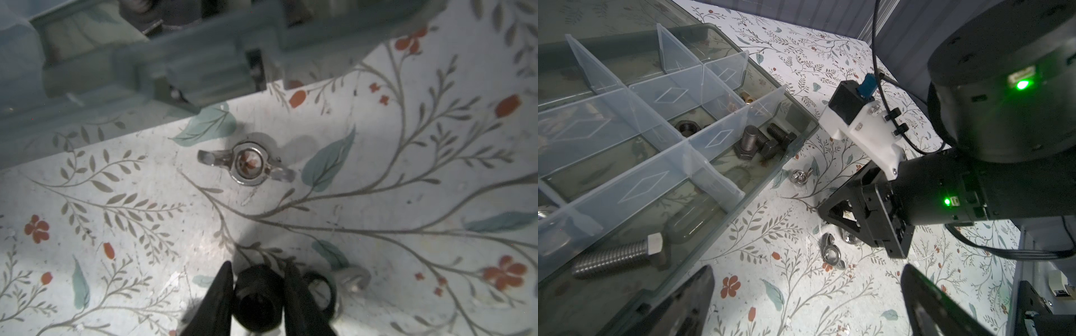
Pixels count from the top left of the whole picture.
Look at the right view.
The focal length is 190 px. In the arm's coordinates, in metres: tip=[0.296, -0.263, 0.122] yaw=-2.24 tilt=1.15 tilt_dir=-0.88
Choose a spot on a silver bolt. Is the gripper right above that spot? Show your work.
Silver bolt: at (617, 255)
Spot straight below the gripper: (757, 293)
Offset right in the picture ≈ -0.106 m
Offset up in the picture ≈ 0.016 m
Picture right, in the arm's axes = (cos(yaw), sin(yaw)) = (cos(-2.24), sin(-2.24)) = (-0.620, -0.784)
Picture up, in the arm's axes = (-sin(yaw), cos(yaw)) = (0.784, -0.620)
Move = offset right × picture right + offset up × picture up = -0.106 × (-0.620, -0.784) + 0.016 × (0.784, -0.620) = (0.078, 0.073) m
New position = tip + move = (0.296, -0.263) + (0.078, 0.073) = (0.374, -0.190) m
Distance to move = √(0.078² + 0.073²) = 0.107 m
Lined up (within 0.02 m)? 0.107 ≥ 0.02, so no
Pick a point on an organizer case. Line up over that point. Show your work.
Organizer case: at (800, 139)
Spot straight below the gripper: (757, 293)
Offset right in the picture ≈ 0.017 m
Offset up in the picture ≈ 0.143 m
Picture right, in the arm's axes = (cos(yaw), sin(yaw)) = (cos(-2.24), sin(-2.24)) = (-0.620, -0.784)
Picture up, in the arm's axes = (-sin(yaw), cos(yaw)) = (0.784, -0.620)
Move = offset right × picture right + offset up × picture up = 0.017 × (-0.620, -0.784) + 0.143 × (0.784, -0.620) = (0.102, -0.102) m
New position = tip + move = (0.296, -0.263) + (0.102, -0.102) = (0.398, -0.365) m
Distance to move = √(0.102² + (-0.102)²) = 0.144 m
Lined up before the move (within 0.02 m)? 0.144 ≥ 0.02, so no
